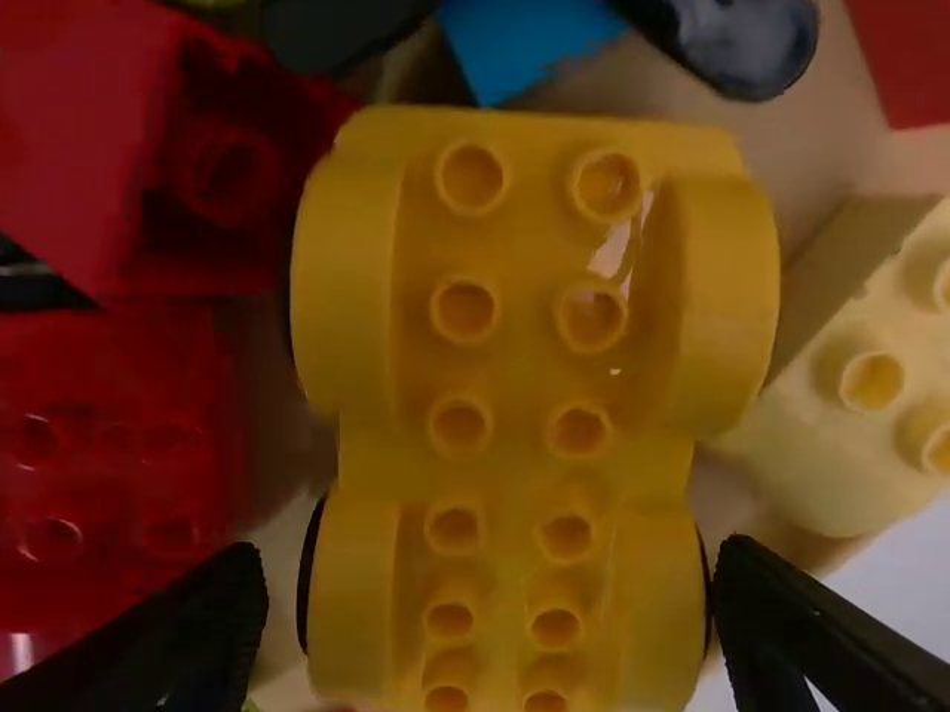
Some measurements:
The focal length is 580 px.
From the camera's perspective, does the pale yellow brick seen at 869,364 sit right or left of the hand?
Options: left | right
right
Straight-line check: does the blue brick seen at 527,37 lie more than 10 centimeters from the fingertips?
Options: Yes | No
No
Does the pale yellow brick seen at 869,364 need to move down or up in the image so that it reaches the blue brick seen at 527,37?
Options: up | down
up
